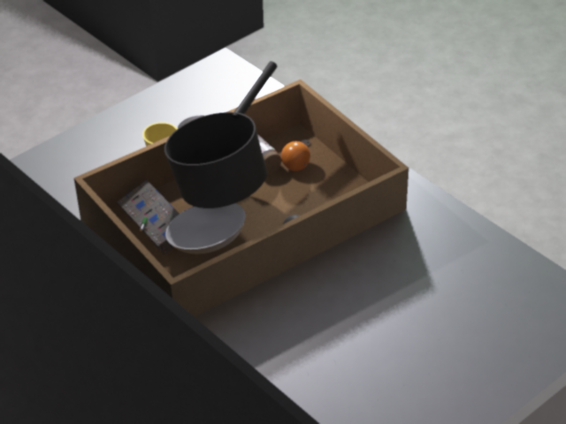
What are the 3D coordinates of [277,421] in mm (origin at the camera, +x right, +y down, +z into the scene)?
(-9, 335, 2096)

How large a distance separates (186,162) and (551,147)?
6.498ft

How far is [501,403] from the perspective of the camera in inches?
98.18

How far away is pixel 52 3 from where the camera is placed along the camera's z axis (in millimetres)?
5188

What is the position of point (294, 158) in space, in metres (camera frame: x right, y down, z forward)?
(0.027, -0.120, 2.958)

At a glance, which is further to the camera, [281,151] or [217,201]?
[281,151]

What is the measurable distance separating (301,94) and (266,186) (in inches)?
10.05

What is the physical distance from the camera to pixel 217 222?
9.162 feet

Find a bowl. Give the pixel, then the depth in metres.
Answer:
(205, 228), 2.790 metres

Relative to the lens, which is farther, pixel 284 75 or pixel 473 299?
pixel 284 75

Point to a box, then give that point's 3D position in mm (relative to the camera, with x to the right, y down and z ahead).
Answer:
[151, 209], at (-284, -5, 2847)

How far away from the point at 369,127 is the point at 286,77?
41.9 cm

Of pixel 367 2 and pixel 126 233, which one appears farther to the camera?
pixel 367 2

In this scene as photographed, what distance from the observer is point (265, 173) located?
9.271 ft

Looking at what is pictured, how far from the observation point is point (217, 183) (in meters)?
2.74

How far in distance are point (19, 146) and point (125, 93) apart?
1.489ft

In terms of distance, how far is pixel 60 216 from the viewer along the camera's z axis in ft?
7.86

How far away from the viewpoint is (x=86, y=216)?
286.0 cm

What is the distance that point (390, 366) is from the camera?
8.425ft
